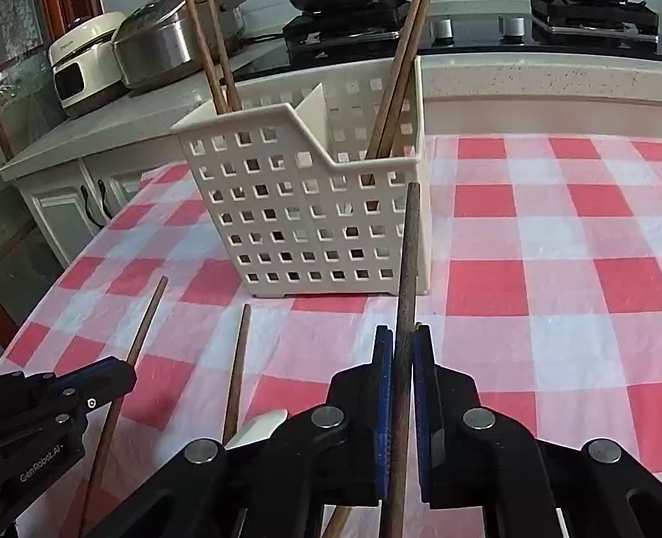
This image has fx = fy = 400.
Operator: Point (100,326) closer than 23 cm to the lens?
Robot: No
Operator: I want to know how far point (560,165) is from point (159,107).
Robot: 59.9 cm
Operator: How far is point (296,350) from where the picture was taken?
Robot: 26.7 cm
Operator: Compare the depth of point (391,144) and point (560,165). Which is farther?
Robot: Point (560,165)
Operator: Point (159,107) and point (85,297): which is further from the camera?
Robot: Point (159,107)
